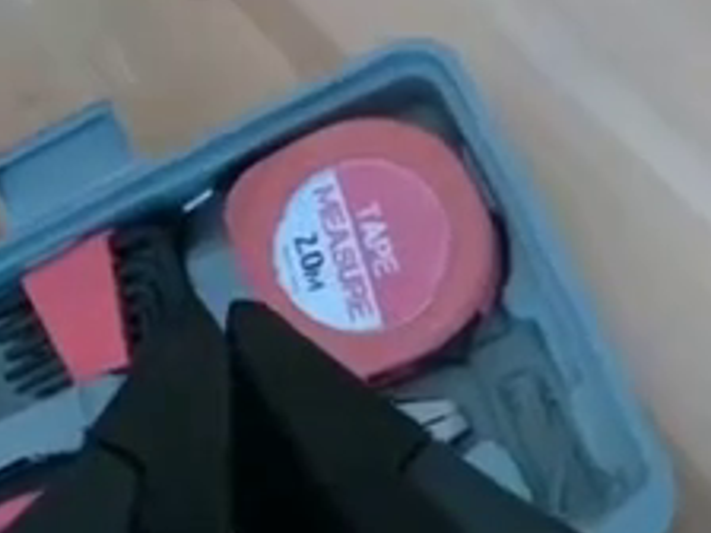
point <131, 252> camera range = 10.4 in
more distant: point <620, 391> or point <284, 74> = point <284, 74>
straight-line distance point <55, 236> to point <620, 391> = 5.5 in
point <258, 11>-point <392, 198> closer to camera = point <392, 198>
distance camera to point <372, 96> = 10.0 in
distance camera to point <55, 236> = 10.4 in
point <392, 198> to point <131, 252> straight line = 2.8 in
